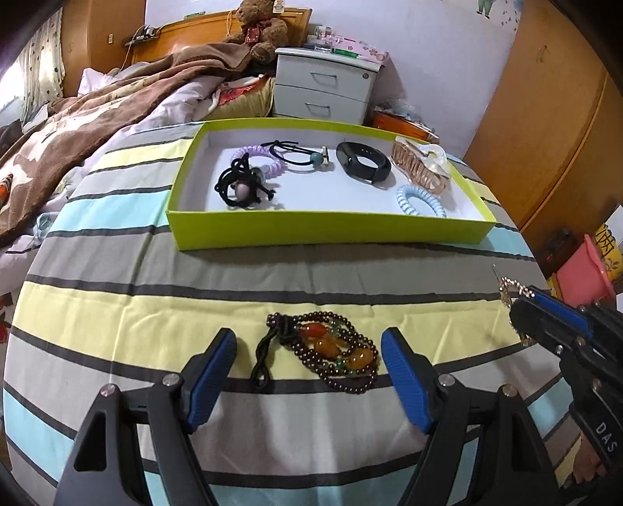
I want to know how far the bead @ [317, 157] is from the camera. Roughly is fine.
I'd say 0.21 meters.
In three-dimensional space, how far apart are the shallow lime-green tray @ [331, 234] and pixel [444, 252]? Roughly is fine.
My estimate is 0.11 meters.
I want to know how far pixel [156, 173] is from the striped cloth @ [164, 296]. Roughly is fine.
Just about 0.14 meters.
